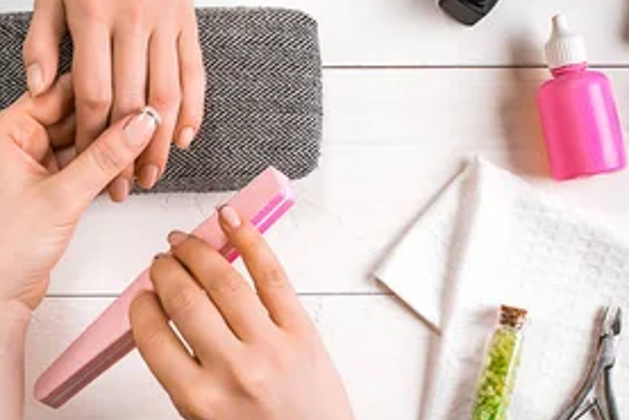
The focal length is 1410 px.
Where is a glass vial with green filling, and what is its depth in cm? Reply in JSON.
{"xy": [491, 402], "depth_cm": 79.9}
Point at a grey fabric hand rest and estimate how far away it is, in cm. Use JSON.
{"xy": [228, 135], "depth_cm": 79.4}
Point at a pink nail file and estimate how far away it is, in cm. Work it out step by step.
Position in the image: (116, 314)
Edges: (37, 398), (284, 178)
Size in pixels = sqrt((284 - 37)^2 + (398 - 178)^2) = 331 px
Actual size: about 17.6 cm
Depth = focal length * actual size / size in pixels = 1410 * 17.6 / 331 = 75.0 cm
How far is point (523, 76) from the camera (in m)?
0.84
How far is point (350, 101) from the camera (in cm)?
83.6
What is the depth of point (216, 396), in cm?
68.5
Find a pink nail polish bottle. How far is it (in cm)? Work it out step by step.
Position in the image: (577, 112)
Edges: (559, 14), (589, 175)
Size in pixels = sqrt((589 - 559)^2 + (175 - 14)^2) = 164 px
Actual size: about 9.3 cm
Depth = focal length * actual size / size in pixels = 1410 * 9.3 / 164 = 80.0 cm
